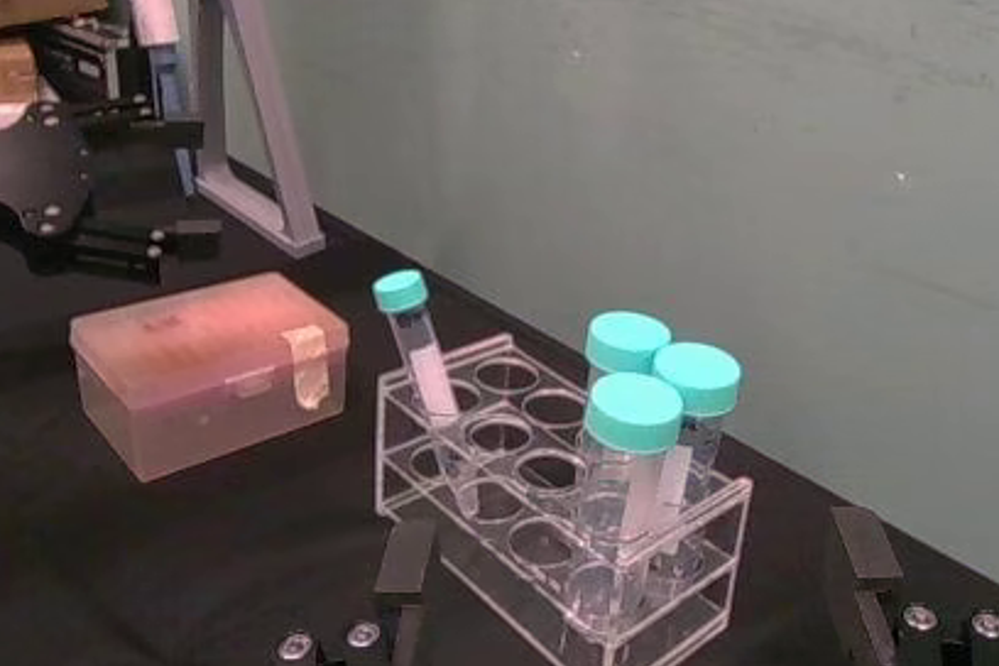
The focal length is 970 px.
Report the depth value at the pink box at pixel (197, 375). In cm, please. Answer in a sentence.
The z-distance from the camera to the pink box at pixel (197, 375) is 46.4cm.
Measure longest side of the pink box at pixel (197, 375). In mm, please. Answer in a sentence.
In the real world, the longest dimension of the pink box at pixel (197, 375) is about 133mm.
